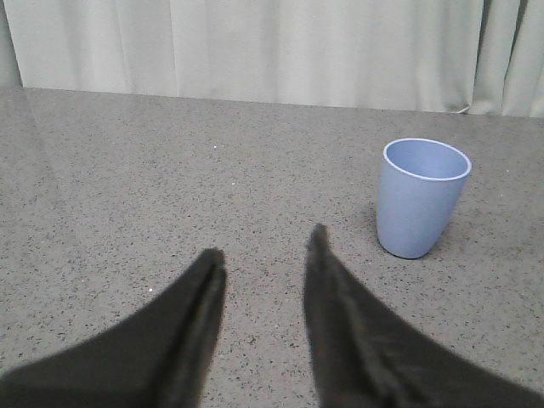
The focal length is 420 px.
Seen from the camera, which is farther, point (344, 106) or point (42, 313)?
point (344, 106)

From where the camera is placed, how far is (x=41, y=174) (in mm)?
540

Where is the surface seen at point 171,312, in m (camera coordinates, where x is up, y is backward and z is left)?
(-0.025, -0.082, 0.020)

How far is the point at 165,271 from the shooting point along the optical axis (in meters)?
0.403

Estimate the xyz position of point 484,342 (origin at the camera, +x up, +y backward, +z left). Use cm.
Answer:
(-13.1, -34.8, -17.5)

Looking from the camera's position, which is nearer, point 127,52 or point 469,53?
point 469,53

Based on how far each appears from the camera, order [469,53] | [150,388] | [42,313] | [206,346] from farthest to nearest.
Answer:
1. [469,53]
2. [42,313]
3. [206,346]
4. [150,388]

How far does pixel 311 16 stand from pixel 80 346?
27.64 inches

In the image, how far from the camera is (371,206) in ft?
1.664

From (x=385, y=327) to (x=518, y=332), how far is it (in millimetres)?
350

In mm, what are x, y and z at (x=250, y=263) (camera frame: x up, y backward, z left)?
(-78, -417, 22)

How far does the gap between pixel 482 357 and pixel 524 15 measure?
0.573 meters

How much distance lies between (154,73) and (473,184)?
556 mm

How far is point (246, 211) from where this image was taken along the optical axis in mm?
488

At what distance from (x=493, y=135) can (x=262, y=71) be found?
0.400 metres

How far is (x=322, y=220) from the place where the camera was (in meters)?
0.479

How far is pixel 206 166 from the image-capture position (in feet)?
1.875

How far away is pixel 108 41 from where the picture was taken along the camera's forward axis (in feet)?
2.401

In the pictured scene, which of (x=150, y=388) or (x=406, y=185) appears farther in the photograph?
(x=406, y=185)

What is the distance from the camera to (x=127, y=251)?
425 millimetres

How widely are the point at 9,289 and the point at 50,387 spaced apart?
38.8cm

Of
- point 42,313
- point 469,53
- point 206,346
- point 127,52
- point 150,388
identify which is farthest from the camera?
point 127,52

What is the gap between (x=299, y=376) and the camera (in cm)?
31.8
